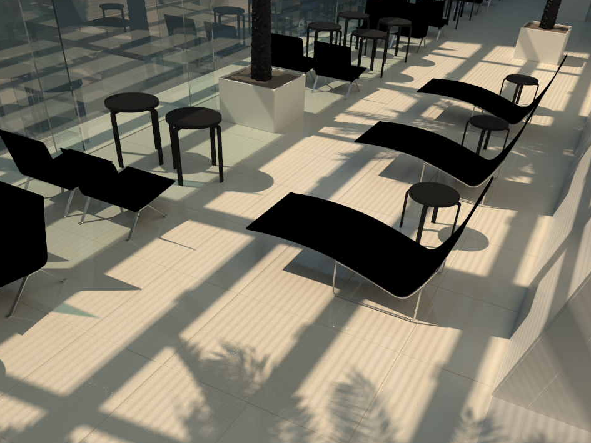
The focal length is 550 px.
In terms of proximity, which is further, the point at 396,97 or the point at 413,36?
the point at 413,36

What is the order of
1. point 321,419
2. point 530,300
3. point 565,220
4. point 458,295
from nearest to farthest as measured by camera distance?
point 321,419 < point 530,300 < point 458,295 < point 565,220

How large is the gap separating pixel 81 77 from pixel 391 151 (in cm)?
435

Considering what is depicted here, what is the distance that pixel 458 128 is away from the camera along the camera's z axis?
30.9ft

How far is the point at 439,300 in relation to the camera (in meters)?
5.24

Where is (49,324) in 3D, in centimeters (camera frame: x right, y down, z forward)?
(-215, 89, 470)

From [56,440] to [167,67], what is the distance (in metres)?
6.56

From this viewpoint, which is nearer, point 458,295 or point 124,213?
point 458,295

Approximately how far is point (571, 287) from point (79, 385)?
144 inches

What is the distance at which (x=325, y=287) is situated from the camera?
5.35 meters

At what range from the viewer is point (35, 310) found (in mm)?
4863

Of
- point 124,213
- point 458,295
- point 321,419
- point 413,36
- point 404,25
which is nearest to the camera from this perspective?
point 321,419

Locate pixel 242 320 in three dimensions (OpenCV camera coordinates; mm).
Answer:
(-475, 890, 4845)

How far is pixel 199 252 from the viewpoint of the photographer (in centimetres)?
580

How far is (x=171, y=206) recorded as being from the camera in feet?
21.8

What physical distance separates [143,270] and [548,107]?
8.45 meters

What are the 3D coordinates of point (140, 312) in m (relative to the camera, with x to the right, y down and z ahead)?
(-1.41, 0.82, 4.90)

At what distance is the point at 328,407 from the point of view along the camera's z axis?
13.1 feet

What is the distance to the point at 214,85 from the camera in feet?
30.5

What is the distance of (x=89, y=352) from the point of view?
441 cm

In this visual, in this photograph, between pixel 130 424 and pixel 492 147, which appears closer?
pixel 130 424

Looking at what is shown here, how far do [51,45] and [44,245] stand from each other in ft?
8.89

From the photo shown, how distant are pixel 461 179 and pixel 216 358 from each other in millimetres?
4106
